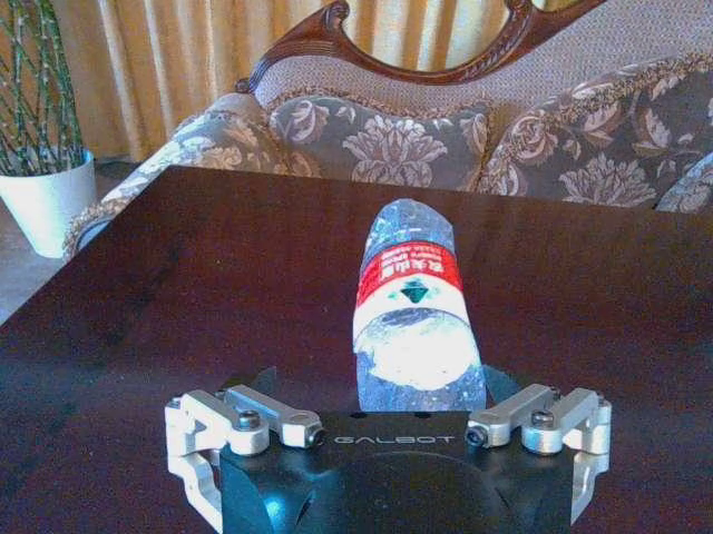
depth of pixel [419, 53] (centimeters) = 195
camera depth of pixel [676, 308] (centimeters) = 34
nearest pick (pixel [670, 385], pixel [602, 314]) = pixel [670, 385]
camera-to-pixel [216, 70] distance (centimeters) = 203
depth at pixel [216, 349] (centimeters) = 27
3D dist pixel [419, 53] to pixel [670, 385] (centimeters) = 198
distance camera to pixel [537, 42] (centimeters) = 143
